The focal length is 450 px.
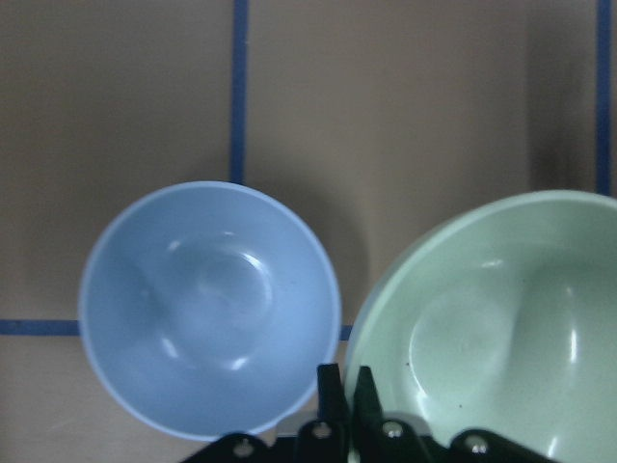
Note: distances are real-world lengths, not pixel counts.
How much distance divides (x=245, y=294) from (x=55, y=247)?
12.5cm

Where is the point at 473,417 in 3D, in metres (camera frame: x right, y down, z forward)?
(0.068, 0.078, 0.188)

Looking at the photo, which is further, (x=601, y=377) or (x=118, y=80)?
(x=118, y=80)

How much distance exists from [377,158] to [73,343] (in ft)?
0.75

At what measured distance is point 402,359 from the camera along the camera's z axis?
18.4 cm

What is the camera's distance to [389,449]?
10.5 centimetres

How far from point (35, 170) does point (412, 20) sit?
0.26 metres

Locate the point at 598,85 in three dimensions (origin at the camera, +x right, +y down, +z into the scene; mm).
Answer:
(194, -98, 300)

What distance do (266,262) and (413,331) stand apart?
120 millimetres

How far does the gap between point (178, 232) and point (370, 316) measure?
6.27 inches

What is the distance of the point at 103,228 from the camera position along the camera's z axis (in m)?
0.29

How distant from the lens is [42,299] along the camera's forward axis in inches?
11.24

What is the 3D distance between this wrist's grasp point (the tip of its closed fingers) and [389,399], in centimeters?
2.8

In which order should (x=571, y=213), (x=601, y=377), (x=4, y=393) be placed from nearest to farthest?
(x=571, y=213)
(x=601, y=377)
(x=4, y=393)

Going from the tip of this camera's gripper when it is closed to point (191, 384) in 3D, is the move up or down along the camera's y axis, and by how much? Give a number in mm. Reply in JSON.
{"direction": "down", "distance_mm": 33}

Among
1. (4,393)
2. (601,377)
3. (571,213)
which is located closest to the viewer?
(571,213)

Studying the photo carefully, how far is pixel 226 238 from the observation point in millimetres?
279

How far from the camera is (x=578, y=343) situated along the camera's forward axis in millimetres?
182

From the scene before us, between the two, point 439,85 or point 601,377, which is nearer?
point 601,377

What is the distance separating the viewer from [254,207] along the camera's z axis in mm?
249

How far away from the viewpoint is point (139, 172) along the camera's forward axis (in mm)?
289

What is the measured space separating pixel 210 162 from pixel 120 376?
0.14 m

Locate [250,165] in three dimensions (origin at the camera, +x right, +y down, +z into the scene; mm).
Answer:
(-39, -43, 291)

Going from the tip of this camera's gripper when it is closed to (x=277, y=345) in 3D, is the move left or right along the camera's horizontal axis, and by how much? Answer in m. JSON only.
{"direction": "left", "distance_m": 0.032}

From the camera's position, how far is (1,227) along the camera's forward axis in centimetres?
28.5

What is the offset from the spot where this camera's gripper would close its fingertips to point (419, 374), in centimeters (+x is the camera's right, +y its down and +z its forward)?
(3.4, 0.2, 2.7)

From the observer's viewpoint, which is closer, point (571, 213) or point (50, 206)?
point (571, 213)
